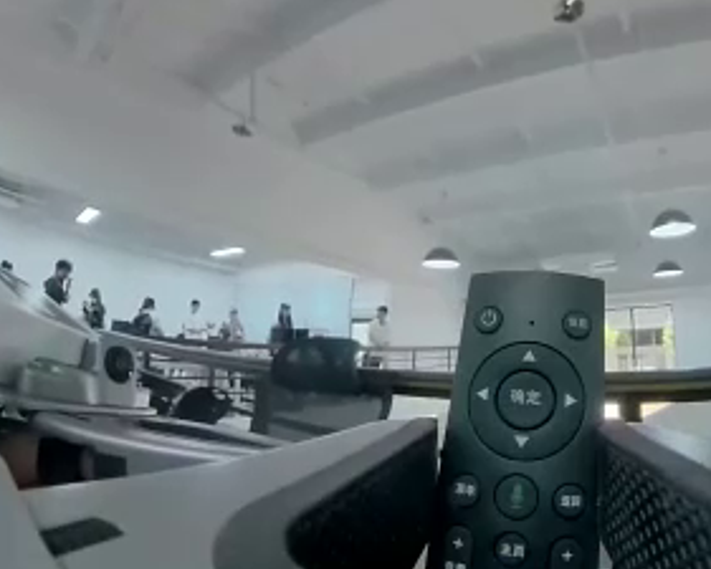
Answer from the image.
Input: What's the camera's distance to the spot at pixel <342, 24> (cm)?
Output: 299.6 cm
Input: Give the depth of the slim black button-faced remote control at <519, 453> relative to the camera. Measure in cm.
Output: 8.8 cm
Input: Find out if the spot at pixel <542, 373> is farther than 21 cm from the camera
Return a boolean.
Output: false
